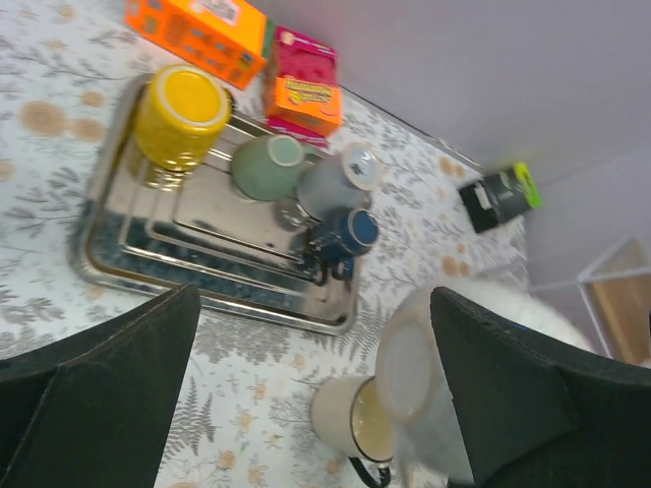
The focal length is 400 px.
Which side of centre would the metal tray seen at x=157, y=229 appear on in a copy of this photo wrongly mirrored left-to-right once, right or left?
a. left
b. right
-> b. right
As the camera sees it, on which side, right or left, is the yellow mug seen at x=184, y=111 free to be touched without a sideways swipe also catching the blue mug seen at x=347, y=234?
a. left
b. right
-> a. left
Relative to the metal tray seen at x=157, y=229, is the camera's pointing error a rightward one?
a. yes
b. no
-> a. yes
